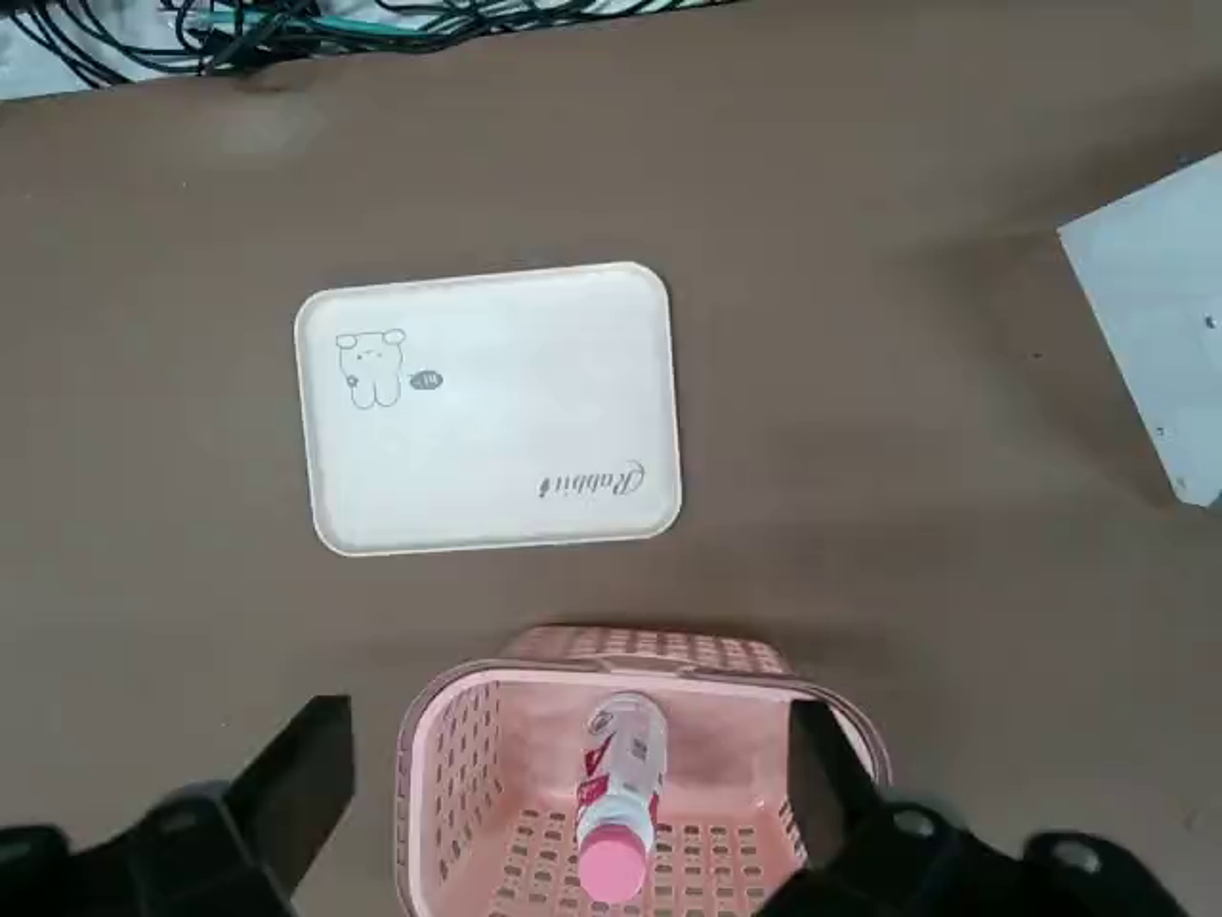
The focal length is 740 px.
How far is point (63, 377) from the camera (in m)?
0.638
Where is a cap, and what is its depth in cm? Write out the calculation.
Pixel: (613, 860)
Opposite edges: (579, 864), (646, 864)
Apparent span = 646 - 579 = 67 px
Real span: about 3.8 cm
Distance = focal length * real span / apparent span = 740 * 3.8 / 67 = 42.0 cm
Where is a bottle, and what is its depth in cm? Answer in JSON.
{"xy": [625, 734], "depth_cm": 52.9}
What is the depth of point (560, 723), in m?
0.622
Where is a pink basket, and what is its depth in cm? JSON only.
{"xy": [489, 740], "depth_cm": 59.3}
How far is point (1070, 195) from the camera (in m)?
0.570
